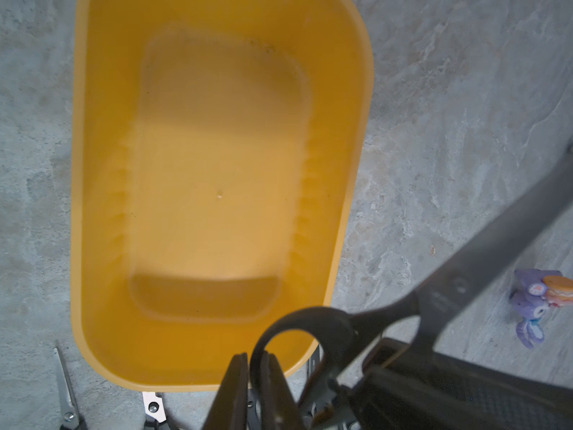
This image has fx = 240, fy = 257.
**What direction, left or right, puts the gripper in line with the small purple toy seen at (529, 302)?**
right

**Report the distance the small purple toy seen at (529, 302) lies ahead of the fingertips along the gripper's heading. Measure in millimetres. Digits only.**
156

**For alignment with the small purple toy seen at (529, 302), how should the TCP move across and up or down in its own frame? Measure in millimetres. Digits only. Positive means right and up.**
328, -122

